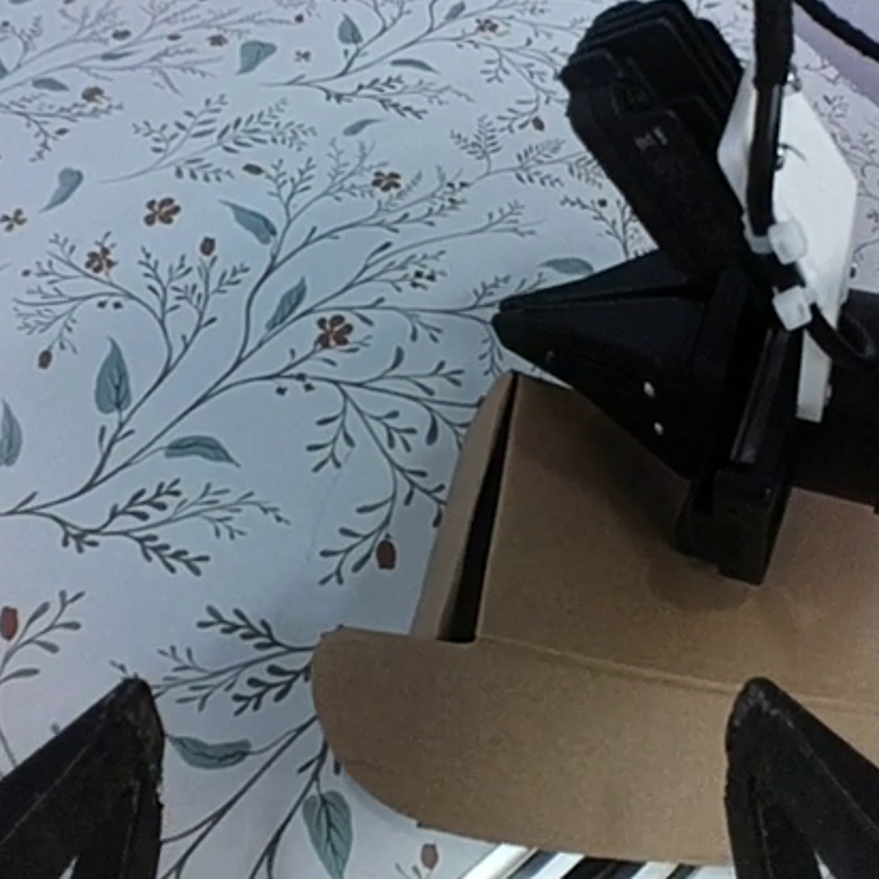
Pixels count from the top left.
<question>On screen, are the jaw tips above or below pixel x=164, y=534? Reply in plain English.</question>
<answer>In the image, the jaw tips are below pixel x=164, y=534.</answer>
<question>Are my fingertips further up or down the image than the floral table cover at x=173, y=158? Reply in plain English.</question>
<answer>The fingertips are further down in the image.</answer>
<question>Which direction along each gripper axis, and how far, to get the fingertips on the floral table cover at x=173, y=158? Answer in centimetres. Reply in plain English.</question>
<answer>The move that takes the tool tip to the floral table cover at x=173, y=158, in its own frame, is 13cm to the left, 4cm up and 26cm forward.</answer>
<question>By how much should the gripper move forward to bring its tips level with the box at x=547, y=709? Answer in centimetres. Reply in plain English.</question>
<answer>Projected onto the approach axis, the distance from the fingertips to the box at x=547, y=709 comes to 5cm.</answer>
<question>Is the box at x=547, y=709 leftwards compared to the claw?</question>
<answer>No</answer>
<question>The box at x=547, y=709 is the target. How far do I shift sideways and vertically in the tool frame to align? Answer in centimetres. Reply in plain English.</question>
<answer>In the gripper's frame, pointing the fingers straight at the box at x=547, y=709 calls for a shift of 3cm to the right and 6cm down.</answer>
